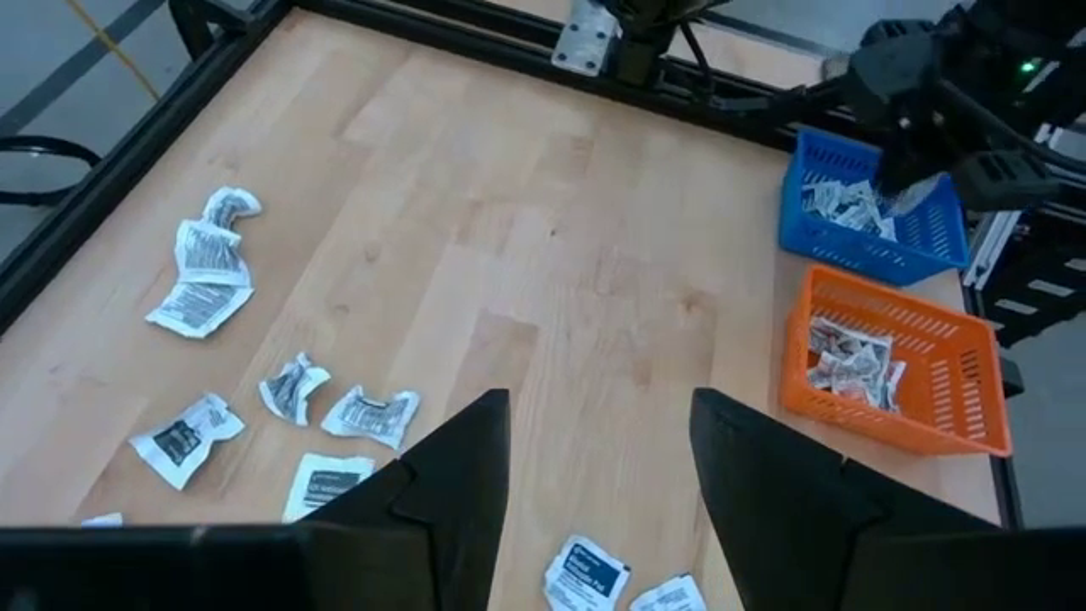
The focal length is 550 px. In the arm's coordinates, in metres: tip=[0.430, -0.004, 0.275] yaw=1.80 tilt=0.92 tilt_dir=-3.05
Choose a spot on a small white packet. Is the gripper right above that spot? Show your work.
Small white packet: pixel (175, 447)
Going straight down, the gripper lands at: (489, 576)
Gap right in the picture ≈ -0.203 m
Gap up in the picture ≈ 0.069 m
Picture right, in the arm's axes = (cos(yaw), sin(yaw)) = (cos(1.80), sin(1.80)) = (-0.227, 0.974)
Picture up, in the arm's axes = (-sin(yaw), cos(yaw)) = (-0.974, -0.227)
Move = gap right × picture right + gap up × picture up = -0.203 × (-0.227, 0.974) + 0.069 × (-0.974, -0.227) = (-0.021, -0.213) m
Target = tip + move = (0.430, -0.004) + (-0.021, -0.213) = (0.409, -0.217) m
Length of the move = √((-0.021)² + (-0.213)²) = 0.214 m
Lined up (within 0.02 m)? 0.214 ≥ 0.02, so no
